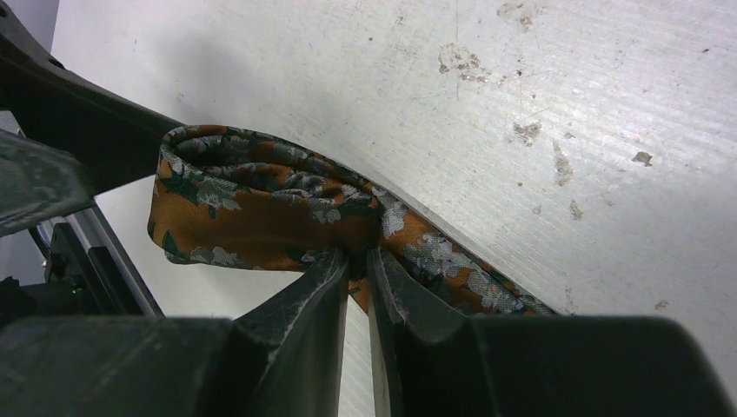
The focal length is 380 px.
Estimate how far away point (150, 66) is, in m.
0.28
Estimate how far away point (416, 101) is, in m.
0.15
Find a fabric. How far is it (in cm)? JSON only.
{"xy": [256, 203], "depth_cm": 12.7}
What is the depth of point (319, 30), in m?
0.18
